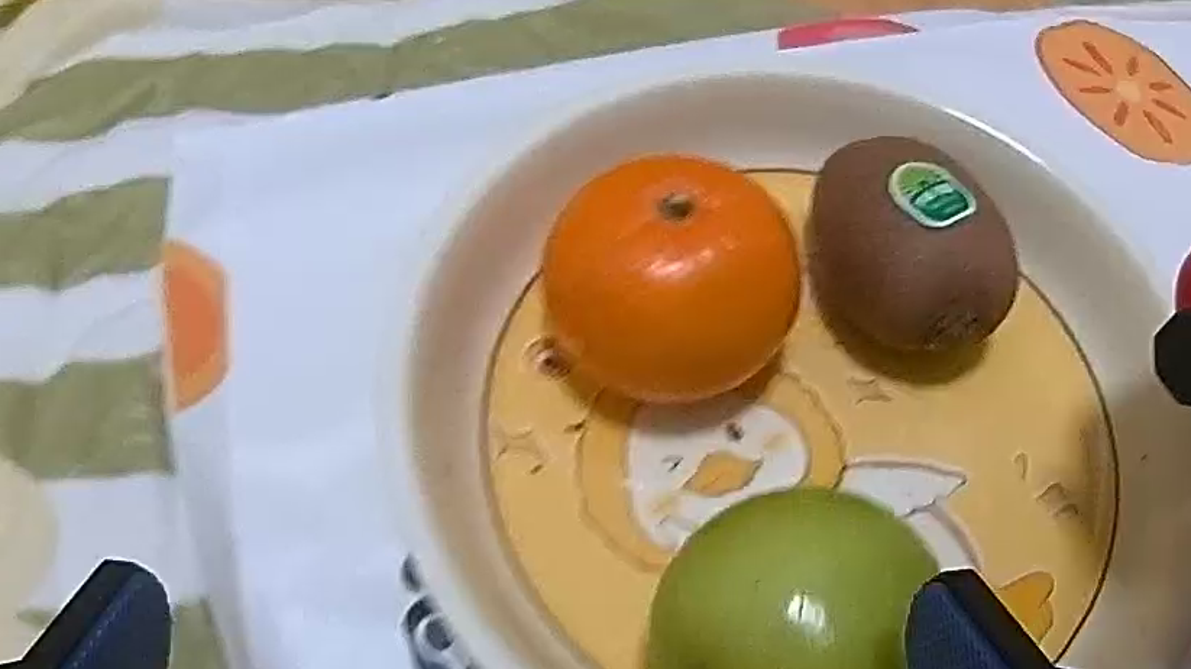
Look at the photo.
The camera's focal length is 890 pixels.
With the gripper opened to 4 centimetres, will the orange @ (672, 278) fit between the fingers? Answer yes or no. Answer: No
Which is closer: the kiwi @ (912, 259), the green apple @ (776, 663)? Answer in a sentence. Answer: The green apple is nearer the lens.
